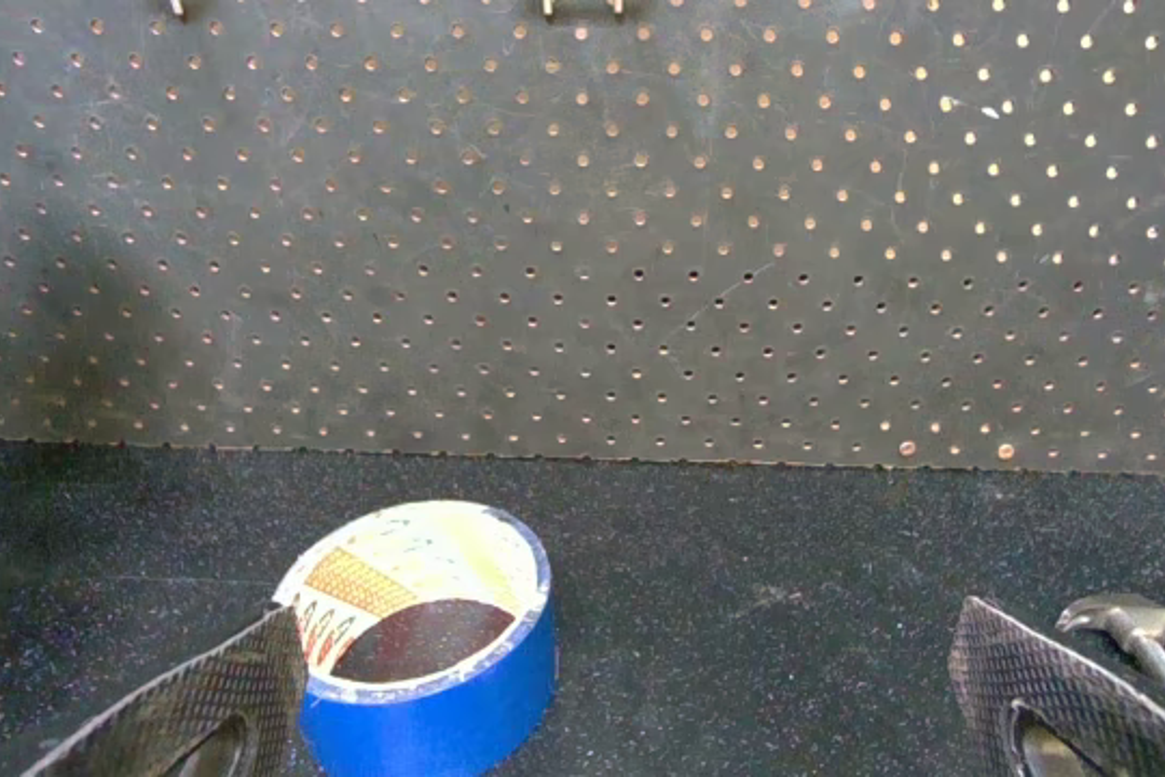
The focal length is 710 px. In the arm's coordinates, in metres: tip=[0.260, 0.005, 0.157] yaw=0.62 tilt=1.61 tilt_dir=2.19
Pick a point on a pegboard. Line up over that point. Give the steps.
Pegboard: at (633, 260)
Spot straight below the gripper: below the image
Offset right in the image ≈ -0.016 m
Offset up in the image ≈ 0.255 m
Image right, in the arm's axes = (cos(yaw), sin(yaw)) = (cos(0.62), sin(0.62)) = (0.814, 0.581)
Image up, in the arm's axes = (-sin(yaw), cos(yaw)) = (-0.581, 0.814)
Move = offset right × image right + offset up × image up = -0.016 × (0.814, 0.581) + 0.255 × (-0.581, 0.814) = (-0.161, 0.198) m
New position = tip + move = (0.260, 0.005) + (-0.161, 0.198) = (0.099, 0.203) m
Length of the move = √((-0.161)² + 0.198²) = 0.255 m
Lined up before moving (within 0.02 m)? 0.255 ≥ 0.02, so no
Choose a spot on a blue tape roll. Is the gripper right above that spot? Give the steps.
Blue tape roll: at (421, 637)
Spot straight below the gripper: below the image
Offset right in the image ≈ -0.088 m
Offset up in the image ≈ 0.108 m
Image right, in the arm's axes = (cos(yaw), sin(yaw)) = (cos(0.62), sin(0.62)) = (0.814, 0.581)
Image up, in the arm's axes = (-sin(yaw), cos(yaw)) = (-0.581, 0.814)
Move = offset right × image right + offset up × image up = -0.088 × (0.814, 0.581) + 0.108 × (-0.581, 0.814) = (-0.134, 0.037) m
New position = tip + move = (0.260, 0.005) + (-0.134, 0.037) = (0.126, 0.042) m
Length of the move = √((-0.134)² + 0.037²) = 0.139 m
Lined up (within 0.02 m)? 0.139 ≥ 0.02, so no
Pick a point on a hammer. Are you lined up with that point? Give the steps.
Hammer: at (1140, 626)
Spot straight below the gripper: below the image
Offset right in the image ≈ 0.193 m
Offset up in the image ≈ 0.129 m
Image right, in the arm's axes = (cos(yaw), sin(yaw)) = (cos(0.62), sin(0.62)) = (0.814, 0.581)
Image up, in the arm's axes = (-sin(yaw), cos(yaw)) = (-0.581, 0.814)
Move = offset right × image right + offset up × image up = 0.193 × (0.814, 0.581) + 0.129 × (-0.581, 0.814) = (0.082, 0.217) m
New position = tip + move = (0.260, 0.005) + (0.082, 0.217) = (0.342, 0.222) m
Length of the move = √(0.082² + 0.217²) = 0.232 m
Lined up (within 0.02 m)? 0.232 ≥ 0.02, so no
